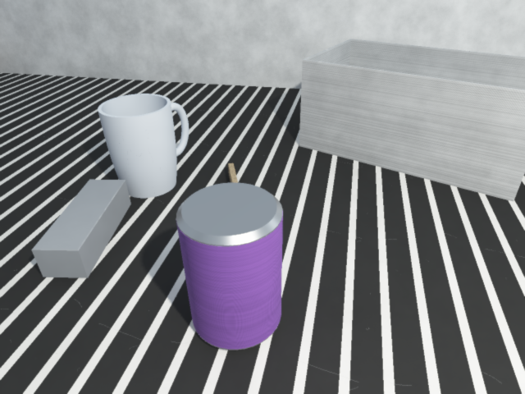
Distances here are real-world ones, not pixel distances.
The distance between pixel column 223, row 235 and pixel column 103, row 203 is 22.3 cm.
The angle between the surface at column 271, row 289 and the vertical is 0 degrees.
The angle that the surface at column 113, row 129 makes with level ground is 89 degrees.
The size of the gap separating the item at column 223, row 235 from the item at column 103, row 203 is 11.3 cm.
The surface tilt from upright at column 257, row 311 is 0 degrees.
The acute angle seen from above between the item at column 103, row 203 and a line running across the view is 88 degrees.
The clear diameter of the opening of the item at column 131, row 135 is 7.4 cm.
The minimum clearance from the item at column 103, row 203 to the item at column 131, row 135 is 1.0 cm.
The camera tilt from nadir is 58 degrees.
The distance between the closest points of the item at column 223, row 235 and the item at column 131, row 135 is 17.5 cm.
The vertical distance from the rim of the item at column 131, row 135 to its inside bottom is 10.3 cm.
